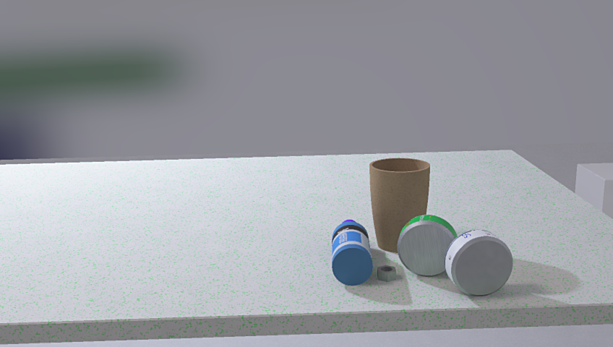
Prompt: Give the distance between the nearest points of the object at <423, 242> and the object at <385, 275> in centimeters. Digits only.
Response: 1

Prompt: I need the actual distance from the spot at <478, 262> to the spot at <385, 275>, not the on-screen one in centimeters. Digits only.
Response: 14

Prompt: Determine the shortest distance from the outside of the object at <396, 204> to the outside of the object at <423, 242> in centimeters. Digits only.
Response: 5

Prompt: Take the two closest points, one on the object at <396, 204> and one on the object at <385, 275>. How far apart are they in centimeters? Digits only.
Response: 8

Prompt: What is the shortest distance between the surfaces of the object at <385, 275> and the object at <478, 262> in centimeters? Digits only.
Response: 7

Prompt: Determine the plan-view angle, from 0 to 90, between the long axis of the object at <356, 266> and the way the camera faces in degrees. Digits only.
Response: 3

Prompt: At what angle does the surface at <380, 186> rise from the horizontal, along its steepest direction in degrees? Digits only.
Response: 88

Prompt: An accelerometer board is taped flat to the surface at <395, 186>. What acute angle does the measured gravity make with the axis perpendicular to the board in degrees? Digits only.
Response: 88

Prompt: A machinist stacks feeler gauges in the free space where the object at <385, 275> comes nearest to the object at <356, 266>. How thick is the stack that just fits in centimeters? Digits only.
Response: 1

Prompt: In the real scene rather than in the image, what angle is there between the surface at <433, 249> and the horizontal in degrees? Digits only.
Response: 90

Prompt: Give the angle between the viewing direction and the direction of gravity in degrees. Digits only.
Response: 75

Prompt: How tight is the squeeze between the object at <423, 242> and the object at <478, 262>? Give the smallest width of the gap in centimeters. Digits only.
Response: 3

